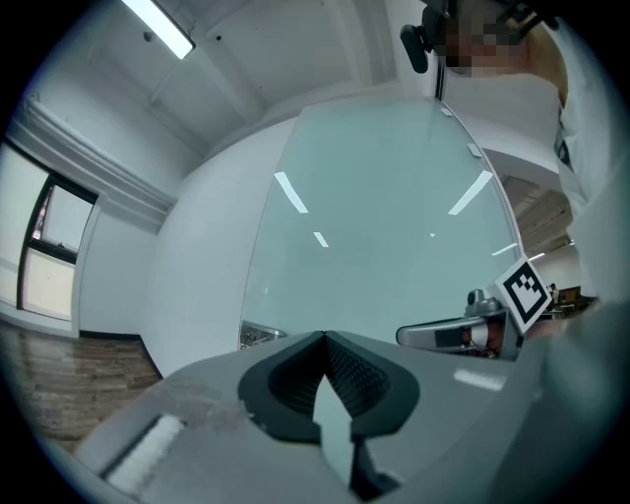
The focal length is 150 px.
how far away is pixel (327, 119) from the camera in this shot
61.1 cm
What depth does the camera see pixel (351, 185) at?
44.1 cm
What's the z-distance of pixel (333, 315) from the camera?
35.7 cm
